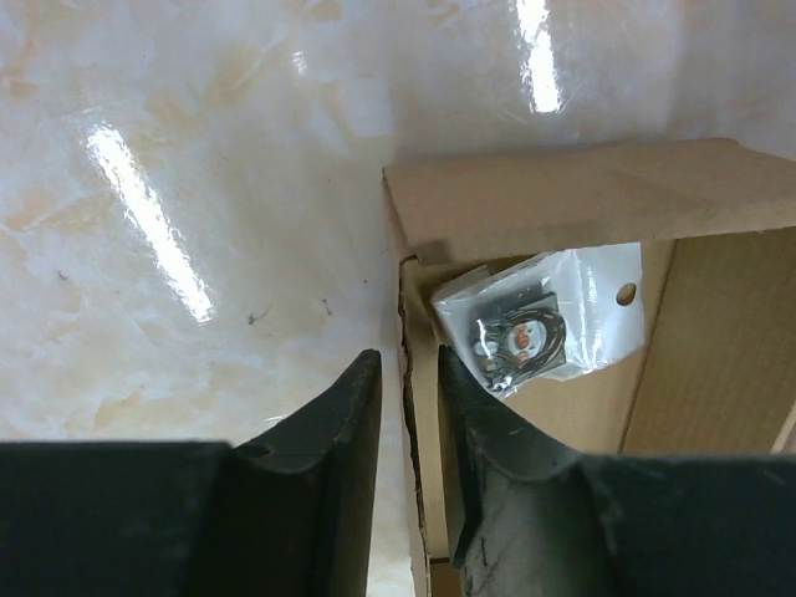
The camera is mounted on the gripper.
> Give the coordinates of the small plastic packet relative to where the fingertips meet when the gripper is closed, in m, camera axes x right, y up, z backward.
(0.045, 0.014, 0.005)
